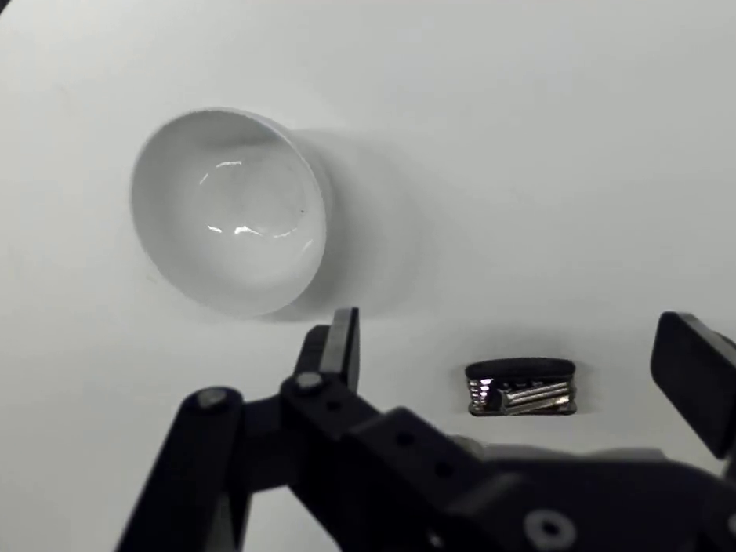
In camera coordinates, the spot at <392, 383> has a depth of 49.3 centimetres.
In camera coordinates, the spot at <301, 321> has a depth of 49.4 centimetres.
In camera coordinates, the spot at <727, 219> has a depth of 37.7 centimetres.
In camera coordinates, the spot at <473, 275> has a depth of 44.0 centimetres.
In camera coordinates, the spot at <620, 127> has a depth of 37.7 centimetres.
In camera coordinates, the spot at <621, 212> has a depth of 39.4 centimetres.
